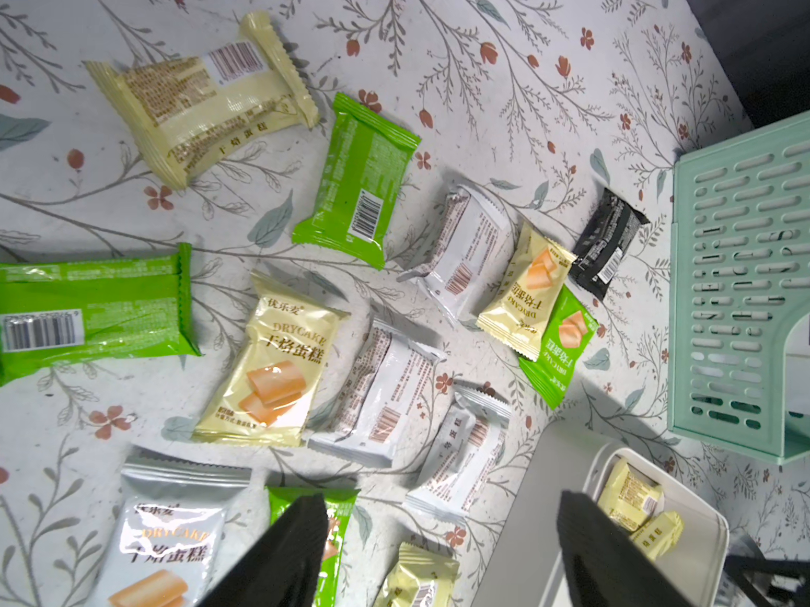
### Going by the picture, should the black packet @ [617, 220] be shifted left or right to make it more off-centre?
Right

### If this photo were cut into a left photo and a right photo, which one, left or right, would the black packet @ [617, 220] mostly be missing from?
Left

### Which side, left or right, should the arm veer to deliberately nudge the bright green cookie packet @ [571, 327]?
Right

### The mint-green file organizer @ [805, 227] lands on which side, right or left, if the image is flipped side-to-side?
Left

